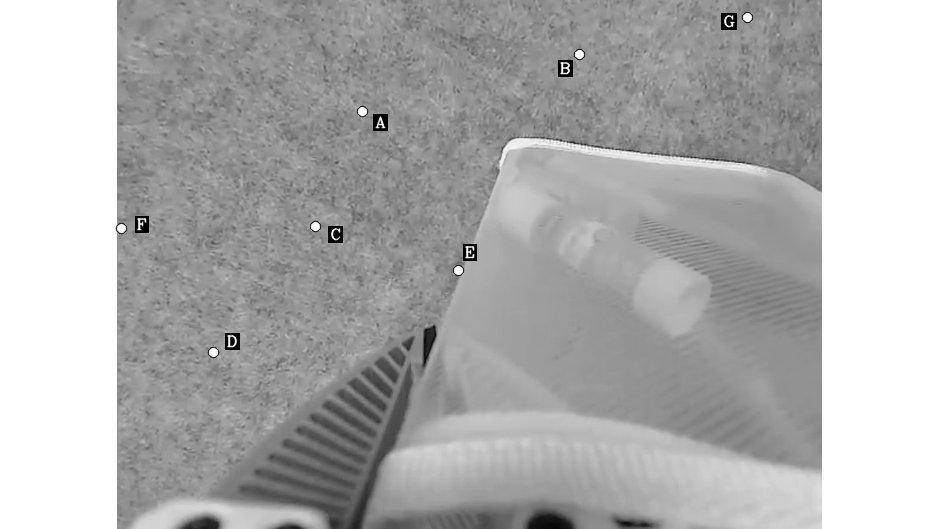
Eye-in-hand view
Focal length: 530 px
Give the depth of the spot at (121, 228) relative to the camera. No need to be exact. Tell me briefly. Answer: Close to 0.22 metres.
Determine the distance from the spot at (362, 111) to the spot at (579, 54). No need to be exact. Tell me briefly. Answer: Estimated: 0.10 metres.
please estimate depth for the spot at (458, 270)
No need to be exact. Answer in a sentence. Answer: I'd estimate 0.24 metres.
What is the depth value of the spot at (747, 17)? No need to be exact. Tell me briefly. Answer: About 0.24 metres from the camera.
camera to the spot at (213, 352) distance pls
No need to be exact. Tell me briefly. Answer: Roughly 0.23 metres from the viewpoint.
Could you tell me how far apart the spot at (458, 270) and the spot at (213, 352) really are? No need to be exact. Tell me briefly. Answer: roughly 0.11 metres
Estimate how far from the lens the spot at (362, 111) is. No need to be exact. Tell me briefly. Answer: About 0.22 metres.
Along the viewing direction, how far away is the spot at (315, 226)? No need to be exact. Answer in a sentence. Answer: It's roughly 0.23 metres from the lens.
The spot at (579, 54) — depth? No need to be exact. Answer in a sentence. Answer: It's roughly 0.23 metres from the lens.
